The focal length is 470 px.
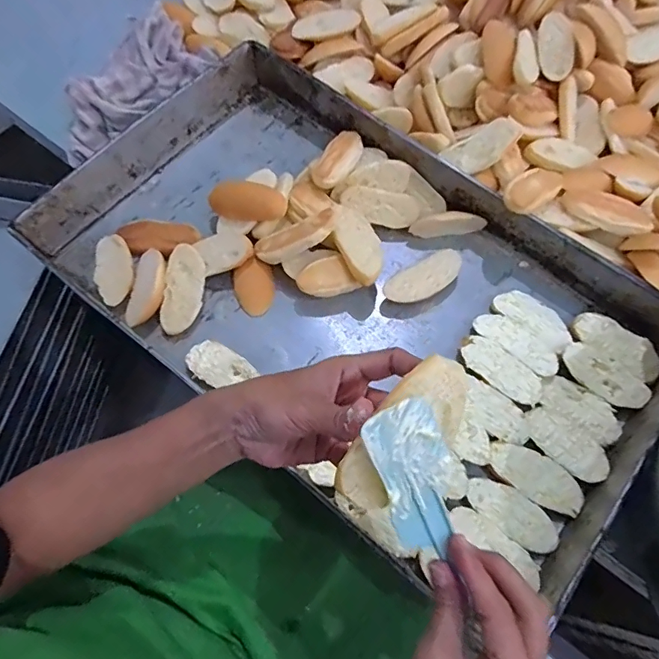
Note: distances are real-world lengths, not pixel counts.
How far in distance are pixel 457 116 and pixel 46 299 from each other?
2.093 feet

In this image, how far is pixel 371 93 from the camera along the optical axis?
62.6 centimetres

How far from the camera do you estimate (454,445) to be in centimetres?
43.3

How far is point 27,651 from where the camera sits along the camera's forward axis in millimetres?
236

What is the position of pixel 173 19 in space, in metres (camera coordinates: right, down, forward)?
(-0.203, -0.404, 0.638)

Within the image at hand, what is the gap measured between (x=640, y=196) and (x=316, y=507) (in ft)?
1.629

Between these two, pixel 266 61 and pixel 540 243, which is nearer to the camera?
pixel 540 243

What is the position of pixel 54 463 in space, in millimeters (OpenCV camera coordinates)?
(-194, 95, 332)

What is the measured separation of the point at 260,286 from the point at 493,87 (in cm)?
37.1

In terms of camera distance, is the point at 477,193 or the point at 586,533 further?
the point at 477,193

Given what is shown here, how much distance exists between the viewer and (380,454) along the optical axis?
0.753 ft

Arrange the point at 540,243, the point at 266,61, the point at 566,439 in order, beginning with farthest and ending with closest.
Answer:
the point at 266,61 → the point at 540,243 → the point at 566,439

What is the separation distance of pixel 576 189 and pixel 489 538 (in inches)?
14.93

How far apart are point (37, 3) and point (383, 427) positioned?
1243mm

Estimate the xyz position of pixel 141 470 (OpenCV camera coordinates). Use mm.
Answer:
(-127, 96, 316)

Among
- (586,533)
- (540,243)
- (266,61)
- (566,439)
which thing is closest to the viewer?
(586,533)

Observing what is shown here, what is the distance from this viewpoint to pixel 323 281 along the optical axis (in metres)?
0.489

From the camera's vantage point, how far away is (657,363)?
465mm

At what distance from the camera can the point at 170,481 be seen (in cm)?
32.0

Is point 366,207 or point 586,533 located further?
point 366,207

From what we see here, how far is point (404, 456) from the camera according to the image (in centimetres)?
23.7

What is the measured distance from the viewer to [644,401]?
1.461ft

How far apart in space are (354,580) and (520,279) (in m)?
0.372
